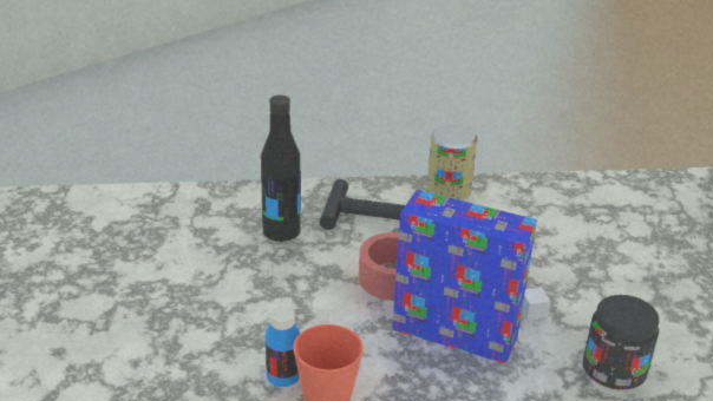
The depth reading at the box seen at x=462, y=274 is 1.3 metres.
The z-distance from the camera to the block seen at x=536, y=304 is 1.4 metres.
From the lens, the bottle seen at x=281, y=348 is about 1.3 metres away.
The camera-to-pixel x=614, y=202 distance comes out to 1.7 metres.
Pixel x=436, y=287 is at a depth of 1.3 metres.
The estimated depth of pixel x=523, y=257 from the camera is 1.2 metres.
